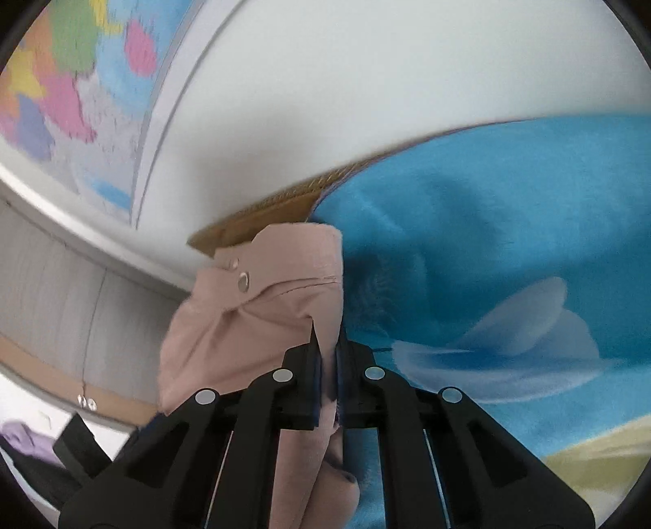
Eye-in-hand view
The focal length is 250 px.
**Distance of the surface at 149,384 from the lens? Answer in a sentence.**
Its depth is about 945 mm.

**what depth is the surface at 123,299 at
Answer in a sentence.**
The camera is 925 mm from the surface at 123,299.

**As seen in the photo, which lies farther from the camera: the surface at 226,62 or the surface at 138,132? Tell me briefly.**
The surface at 138,132, I'd say.

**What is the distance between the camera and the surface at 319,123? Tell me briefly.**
Roughly 113 mm.

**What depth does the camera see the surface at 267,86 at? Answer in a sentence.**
The surface at 267,86 sits about 95 mm away.

